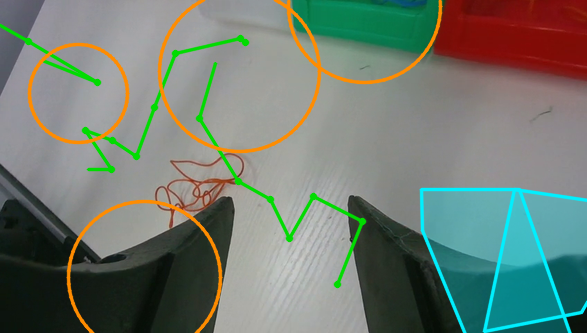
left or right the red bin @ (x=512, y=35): right
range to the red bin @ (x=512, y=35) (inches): 7
